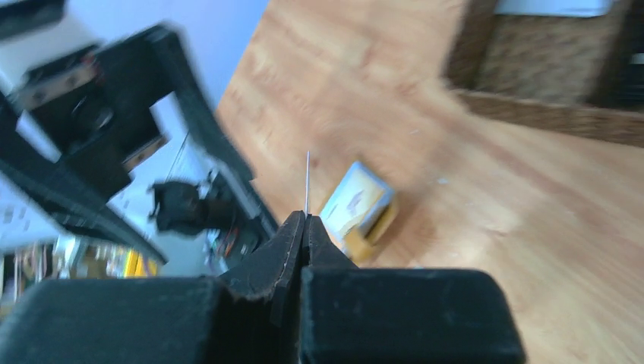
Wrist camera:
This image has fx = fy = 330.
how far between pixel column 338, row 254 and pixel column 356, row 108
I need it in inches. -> 15 inches
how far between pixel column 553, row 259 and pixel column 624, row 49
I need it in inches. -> 7 inches
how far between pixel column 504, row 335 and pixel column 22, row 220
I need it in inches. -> 22 inches
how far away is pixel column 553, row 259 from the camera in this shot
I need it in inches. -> 11 inches
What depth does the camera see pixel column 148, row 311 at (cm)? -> 3 centimeters
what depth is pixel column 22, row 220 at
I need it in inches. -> 16 inches
